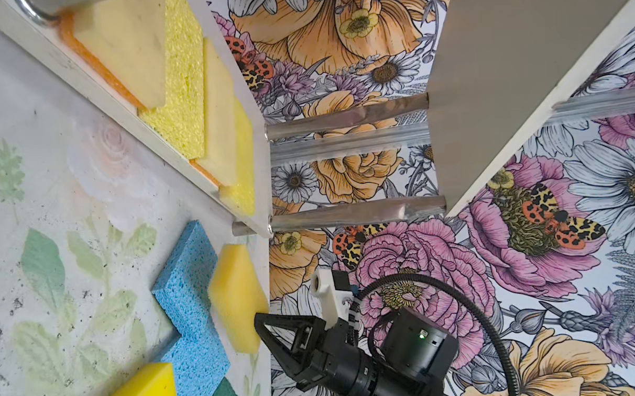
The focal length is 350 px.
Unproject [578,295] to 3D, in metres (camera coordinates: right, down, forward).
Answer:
(0.537, 0.198, 0.815)

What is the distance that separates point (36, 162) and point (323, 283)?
34.0 centimetres

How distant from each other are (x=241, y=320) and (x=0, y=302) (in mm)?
243

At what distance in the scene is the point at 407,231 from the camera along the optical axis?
90.4 centimetres

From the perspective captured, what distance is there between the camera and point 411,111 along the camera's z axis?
61.3 centimetres

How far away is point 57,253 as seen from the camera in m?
0.22

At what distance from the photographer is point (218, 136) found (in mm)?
326

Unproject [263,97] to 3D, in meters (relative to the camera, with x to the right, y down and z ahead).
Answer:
(-0.130, -0.214, 0.821)

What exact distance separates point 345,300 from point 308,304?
1.394ft

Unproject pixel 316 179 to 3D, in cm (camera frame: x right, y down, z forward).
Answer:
(-1.1, -4.5, 99.3)

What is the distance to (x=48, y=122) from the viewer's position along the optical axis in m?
0.23

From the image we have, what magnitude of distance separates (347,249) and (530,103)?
2.123ft

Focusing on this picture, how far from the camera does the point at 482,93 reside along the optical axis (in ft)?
1.25

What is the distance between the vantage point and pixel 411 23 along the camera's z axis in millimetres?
694

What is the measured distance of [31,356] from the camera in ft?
0.61

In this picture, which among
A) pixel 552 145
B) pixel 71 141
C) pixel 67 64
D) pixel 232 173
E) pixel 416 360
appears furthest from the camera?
pixel 552 145

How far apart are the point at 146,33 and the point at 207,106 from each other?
0.10m

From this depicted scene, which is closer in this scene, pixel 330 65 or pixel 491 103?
pixel 491 103

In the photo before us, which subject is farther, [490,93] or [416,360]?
[416,360]

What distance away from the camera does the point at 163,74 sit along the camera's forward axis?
0.23 metres

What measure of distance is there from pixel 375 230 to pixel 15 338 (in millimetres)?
802

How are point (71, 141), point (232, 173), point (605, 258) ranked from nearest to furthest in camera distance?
point (71, 141) < point (232, 173) < point (605, 258)

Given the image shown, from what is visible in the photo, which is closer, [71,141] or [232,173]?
[71,141]
